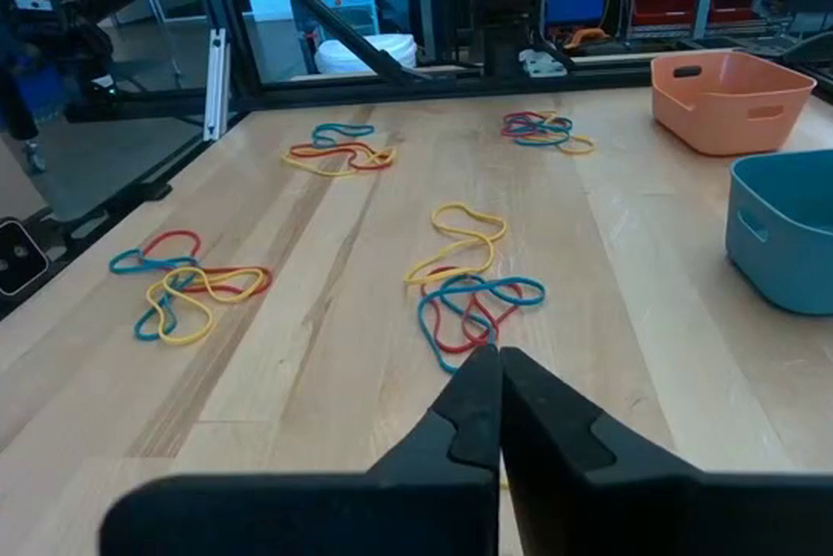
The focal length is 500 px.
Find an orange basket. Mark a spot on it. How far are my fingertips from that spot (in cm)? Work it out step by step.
Where the fingertips would meet: at (505, 365), depth: about 10.9 cm
Orange basket: at (727, 99), depth: about 43.0 cm
Ahead = object depth - fingertip depth = 43.0 - 10.9 = 32.1 cm
Right of the fingertips: about 22.4 cm
Down from the fingertips: about -17.4 cm
Distance = sqrt(ahead^2 + right^2 + down^2) = sqrt(32.1^2 + 22.4^2 + (-17.4)^2) = 42.8 cm
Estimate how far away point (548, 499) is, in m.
0.069
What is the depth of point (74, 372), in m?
0.292
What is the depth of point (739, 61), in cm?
53.2
